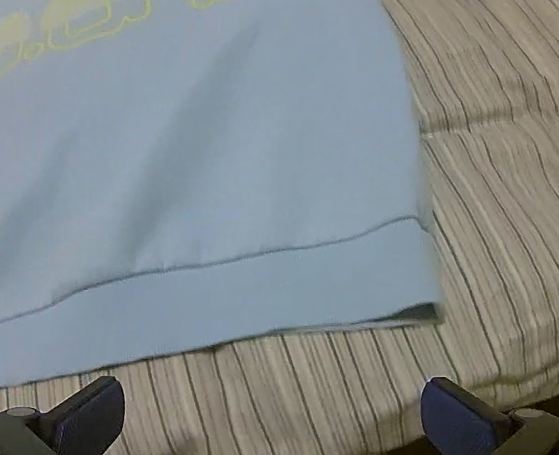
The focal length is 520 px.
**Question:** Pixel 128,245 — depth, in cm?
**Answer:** 33.3

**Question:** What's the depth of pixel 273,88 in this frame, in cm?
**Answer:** 37.6

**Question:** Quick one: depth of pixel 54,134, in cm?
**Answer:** 37.3

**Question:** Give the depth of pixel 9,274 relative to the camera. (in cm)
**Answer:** 33.3

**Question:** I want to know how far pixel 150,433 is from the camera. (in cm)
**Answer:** 29.4

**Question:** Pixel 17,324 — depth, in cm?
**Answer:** 32.3

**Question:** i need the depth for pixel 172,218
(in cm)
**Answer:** 33.9

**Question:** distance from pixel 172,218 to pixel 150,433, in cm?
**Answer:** 13.9

